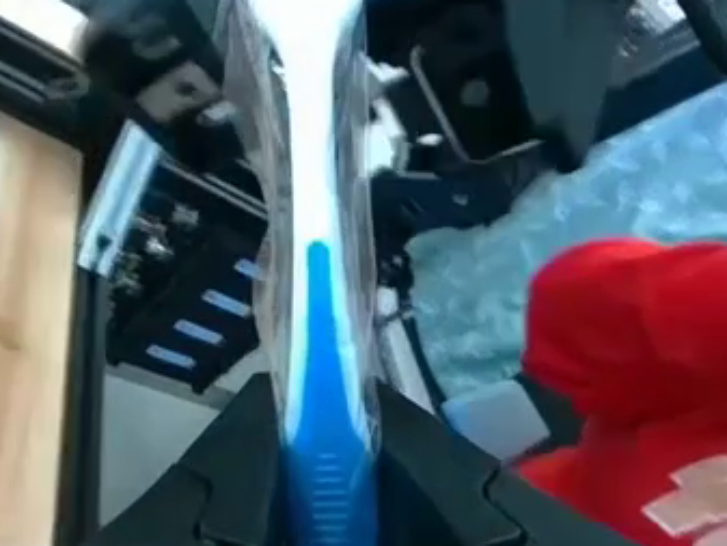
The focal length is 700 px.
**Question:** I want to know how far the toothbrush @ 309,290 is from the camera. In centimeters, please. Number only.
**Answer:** 8.6

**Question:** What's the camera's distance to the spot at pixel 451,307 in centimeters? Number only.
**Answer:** 256.7

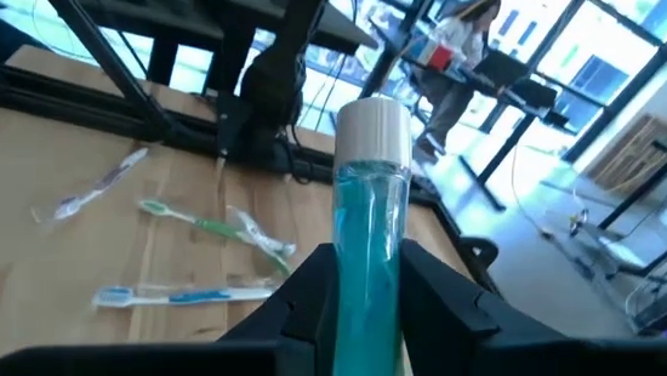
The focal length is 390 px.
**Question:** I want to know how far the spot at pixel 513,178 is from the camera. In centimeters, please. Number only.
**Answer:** 390.4

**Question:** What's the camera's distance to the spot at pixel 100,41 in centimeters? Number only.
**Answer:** 46.3

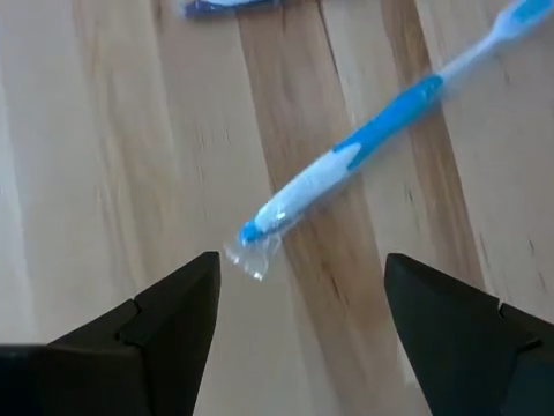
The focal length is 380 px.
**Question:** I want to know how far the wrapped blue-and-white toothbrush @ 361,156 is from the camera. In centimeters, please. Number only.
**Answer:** 17.7

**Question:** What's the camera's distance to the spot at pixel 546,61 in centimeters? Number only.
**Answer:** 17.7

